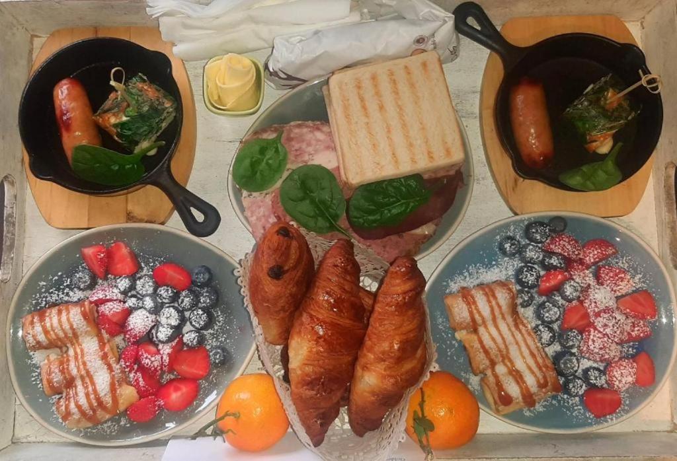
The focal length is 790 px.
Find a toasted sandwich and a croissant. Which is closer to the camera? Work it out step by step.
Toasted sandwich: pixel (393, 120), depth ≈ 72.9 cm
Croissant: pixel (327, 341), depth ≈ 61.1 cm
Compare the depths: 61.1 < 72.9
Closer to the camera: croissant
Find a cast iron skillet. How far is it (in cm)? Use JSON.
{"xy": [99, 90], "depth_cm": 74.1}
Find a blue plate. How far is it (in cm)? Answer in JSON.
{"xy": [146, 248], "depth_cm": 73.6}
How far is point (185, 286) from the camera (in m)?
0.73
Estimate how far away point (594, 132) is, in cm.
72.4
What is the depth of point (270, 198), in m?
0.72
